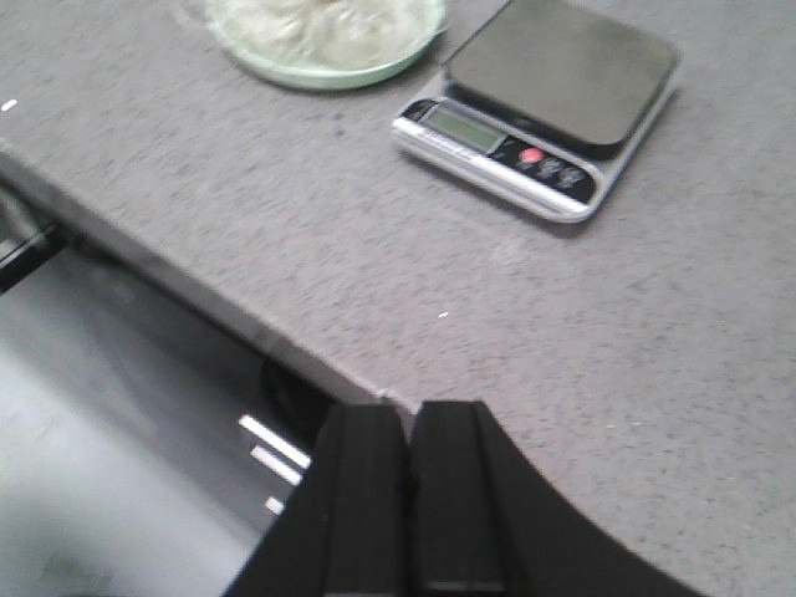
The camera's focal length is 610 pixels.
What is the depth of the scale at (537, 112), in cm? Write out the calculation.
Actual size: about 14.1 cm
Opposite edges: (454, 55), (636, 146)
Size in pixels = sqrt((636 - 454)^2 + (146 - 55)^2) = 203 px
Depth = focal length * actual size / size in pixels = 610 * 14.1 / 203 = 42.4 cm
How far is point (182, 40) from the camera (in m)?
0.486
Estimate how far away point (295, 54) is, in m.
0.446
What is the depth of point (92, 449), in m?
1.032
